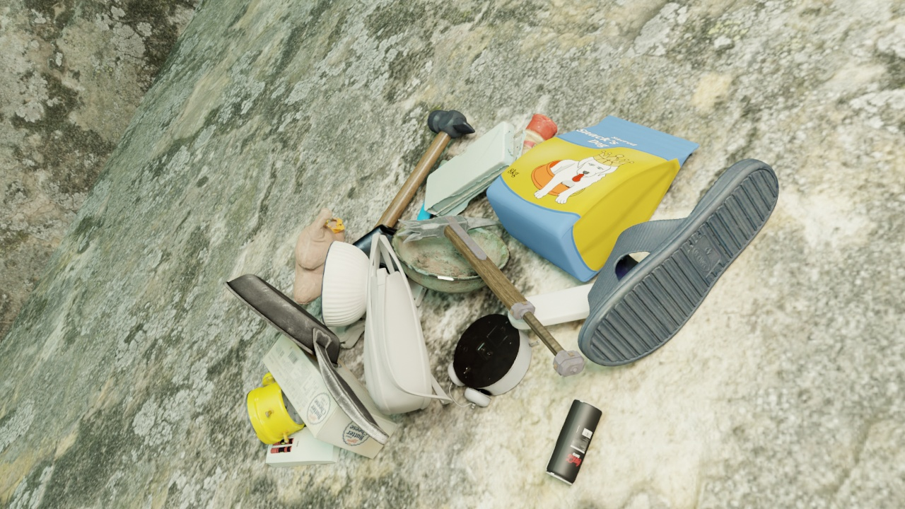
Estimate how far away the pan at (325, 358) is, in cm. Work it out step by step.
Edge pixels: (239, 276), (389, 436)
Physical span ≈ 27.5 cm
Apparent span = √((389 − 239)² + (436 − 276)²) = 219 px
Focal length ≈ 650 px
Distance = focal length × physical span ÷ apparent span = 650 × 27.5 ÷ 219 = 81.6 cm
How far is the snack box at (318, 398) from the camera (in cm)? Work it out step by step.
Edge pixels: (277, 338), (376, 455)
Physical span ≈ 20.9 cm
Apparent span = √((376 − 277)² + (455 − 338)²) = 153 px
Distance = focal length × physical span ÷ apparent span = 650 × 20.9 ÷ 153 = 88.8 cm
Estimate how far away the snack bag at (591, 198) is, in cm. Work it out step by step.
Edge pixels: (652, 129), (534, 252)
Physical span ≈ 20.6 cm
Apparent span = √((652 − 534)² + (252 − 129)²) = 170 px
Distance = focal length × physical span ÷ apparent span = 650 × 20.6 ÷ 170 = 78.8 cm
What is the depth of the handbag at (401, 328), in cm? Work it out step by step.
Edge pixels: (375, 235), (434, 399)
Physical span ≈ 21.1 cm
Apparent span = √((434 − 375)² + (399 − 235)²) = 174 px
Distance = focal length × physical span ÷ apparent span = 650 × 21.1 ÷ 174 = 78.8 cm
